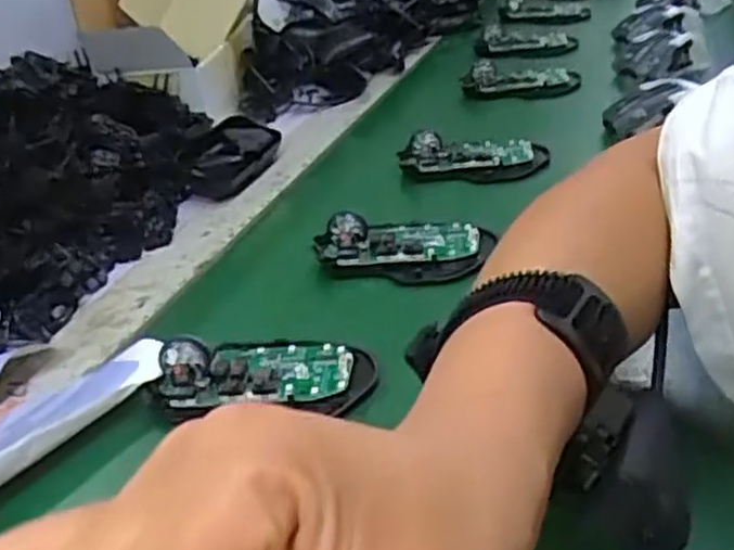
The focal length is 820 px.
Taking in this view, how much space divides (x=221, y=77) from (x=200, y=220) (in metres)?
0.233

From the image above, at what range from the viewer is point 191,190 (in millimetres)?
660

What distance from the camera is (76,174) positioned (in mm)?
639

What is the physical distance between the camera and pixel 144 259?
573 millimetres

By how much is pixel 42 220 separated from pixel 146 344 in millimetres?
183

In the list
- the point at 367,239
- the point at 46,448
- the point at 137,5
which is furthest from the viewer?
the point at 137,5

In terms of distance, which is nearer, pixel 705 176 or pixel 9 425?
pixel 705 176

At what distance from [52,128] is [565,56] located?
545 millimetres

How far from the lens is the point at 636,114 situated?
66.4cm

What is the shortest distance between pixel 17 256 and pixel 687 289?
0.412 meters

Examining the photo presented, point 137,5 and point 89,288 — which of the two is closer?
point 89,288

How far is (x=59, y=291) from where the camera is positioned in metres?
0.520

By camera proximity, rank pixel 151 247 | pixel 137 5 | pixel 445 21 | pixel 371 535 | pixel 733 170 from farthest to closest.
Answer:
pixel 445 21 > pixel 137 5 > pixel 151 247 > pixel 733 170 > pixel 371 535

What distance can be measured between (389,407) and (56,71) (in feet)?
1.540

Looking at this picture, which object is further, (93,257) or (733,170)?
(93,257)

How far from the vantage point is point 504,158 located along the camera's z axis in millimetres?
638

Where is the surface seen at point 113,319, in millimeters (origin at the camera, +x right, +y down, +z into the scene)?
(-154, 27, 506)

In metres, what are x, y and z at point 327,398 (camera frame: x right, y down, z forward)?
(-0.019, 0.060, 0.403)

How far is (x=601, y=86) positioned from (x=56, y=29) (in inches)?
23.29

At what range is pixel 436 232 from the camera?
0.535 m

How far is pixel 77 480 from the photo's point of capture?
1.277ft

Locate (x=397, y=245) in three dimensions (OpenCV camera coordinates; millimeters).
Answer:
(19, -19, 520)

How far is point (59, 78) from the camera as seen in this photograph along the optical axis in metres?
0.696
